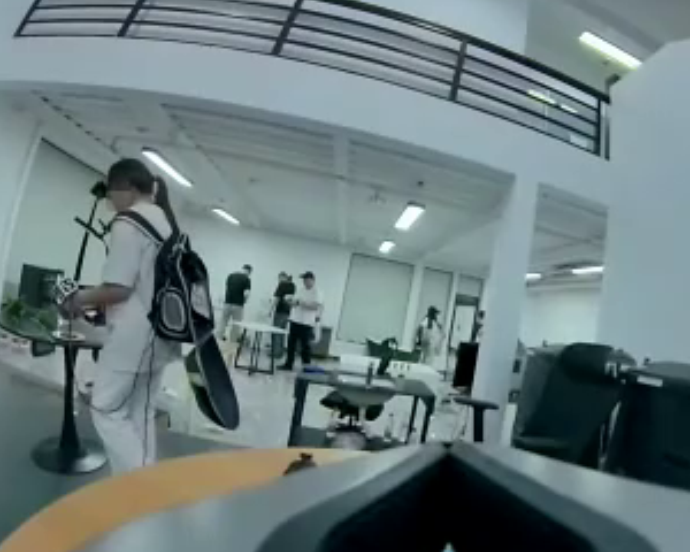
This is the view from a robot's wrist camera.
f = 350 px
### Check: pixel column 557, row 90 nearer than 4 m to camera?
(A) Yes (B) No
(A) Yes

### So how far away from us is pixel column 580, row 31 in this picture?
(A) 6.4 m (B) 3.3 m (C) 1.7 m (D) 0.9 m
(B) 3.3 m

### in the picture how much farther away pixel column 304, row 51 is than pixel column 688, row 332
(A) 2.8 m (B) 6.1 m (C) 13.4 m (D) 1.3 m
(D) 1.3 m

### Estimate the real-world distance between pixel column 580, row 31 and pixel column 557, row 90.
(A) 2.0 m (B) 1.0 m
(A) 2.0 m

